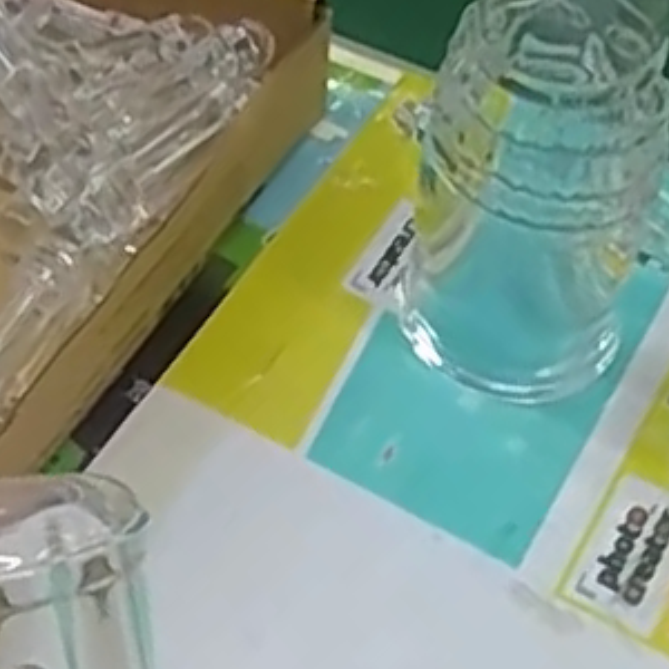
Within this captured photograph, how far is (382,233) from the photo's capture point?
469mm

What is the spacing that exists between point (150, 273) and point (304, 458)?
0.261ft

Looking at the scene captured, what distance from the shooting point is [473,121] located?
0.354 metres

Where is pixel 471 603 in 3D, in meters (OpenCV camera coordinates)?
(0.042, 0.082, 0.387)

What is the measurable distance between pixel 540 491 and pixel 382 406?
0.194 feet

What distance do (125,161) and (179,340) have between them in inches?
2.63

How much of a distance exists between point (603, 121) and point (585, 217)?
0.099 feet

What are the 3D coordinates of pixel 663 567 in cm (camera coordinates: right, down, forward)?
(10.2, 7.2, 39.7)

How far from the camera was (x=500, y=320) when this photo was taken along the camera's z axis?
0.436 m

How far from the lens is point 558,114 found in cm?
34.2

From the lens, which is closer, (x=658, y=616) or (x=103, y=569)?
(x=103, y=569)

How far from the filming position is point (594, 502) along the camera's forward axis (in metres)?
0.408

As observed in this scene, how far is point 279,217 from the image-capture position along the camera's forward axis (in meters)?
0.475

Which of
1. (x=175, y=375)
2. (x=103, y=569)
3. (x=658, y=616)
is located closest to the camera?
(x=103, y=569)

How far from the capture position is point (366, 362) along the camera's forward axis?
439mm

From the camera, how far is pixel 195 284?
1.483 feet

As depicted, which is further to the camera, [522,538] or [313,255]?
[313,255]

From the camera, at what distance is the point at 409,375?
1.433 ft

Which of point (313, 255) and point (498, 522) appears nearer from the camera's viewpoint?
point (498, 522)

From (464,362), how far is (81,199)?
0.478 feet

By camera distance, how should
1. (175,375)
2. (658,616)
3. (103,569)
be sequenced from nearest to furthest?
1. (103,569)
2. (658,616)
3. (175,375)

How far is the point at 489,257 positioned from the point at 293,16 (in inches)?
4.68

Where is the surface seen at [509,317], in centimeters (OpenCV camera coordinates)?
(6.0, -0.6, 43.4)
